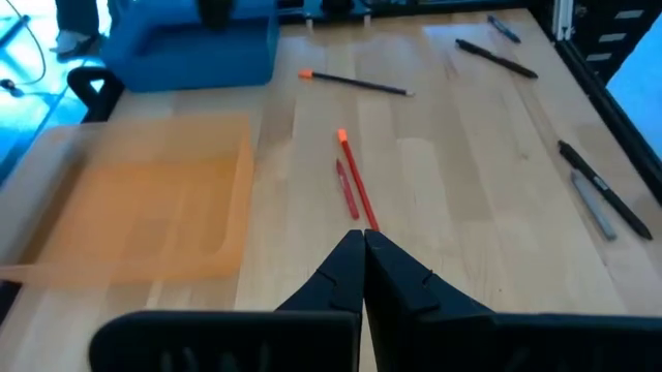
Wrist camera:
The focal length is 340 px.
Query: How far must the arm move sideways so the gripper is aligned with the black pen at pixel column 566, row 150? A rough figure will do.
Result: My estimate is 28 centimeters to the right.
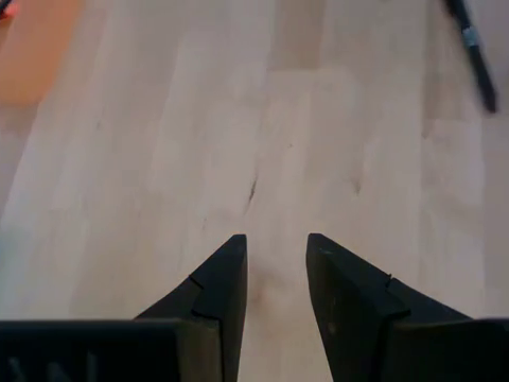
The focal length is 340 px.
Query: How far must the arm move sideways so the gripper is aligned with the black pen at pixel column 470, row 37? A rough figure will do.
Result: My estimate is 19 centimeters to the right.
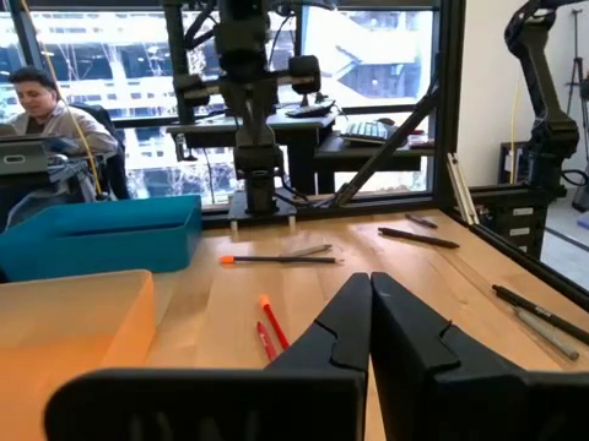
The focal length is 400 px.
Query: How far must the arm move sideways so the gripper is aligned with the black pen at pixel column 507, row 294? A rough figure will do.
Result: My estimate is 19 centimeters to the right.
